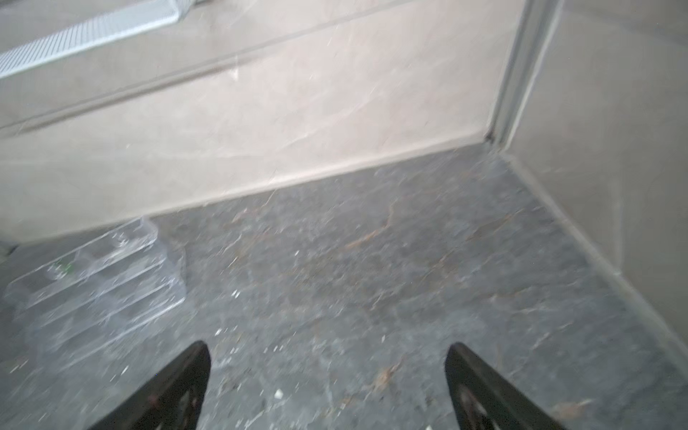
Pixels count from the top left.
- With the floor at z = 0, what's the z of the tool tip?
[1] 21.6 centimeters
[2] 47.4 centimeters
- 1
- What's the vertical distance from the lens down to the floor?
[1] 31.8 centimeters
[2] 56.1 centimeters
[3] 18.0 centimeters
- 1
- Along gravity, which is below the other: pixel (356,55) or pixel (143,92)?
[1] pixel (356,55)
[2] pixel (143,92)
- 1
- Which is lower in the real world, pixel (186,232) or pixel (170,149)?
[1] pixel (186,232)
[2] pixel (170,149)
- 1
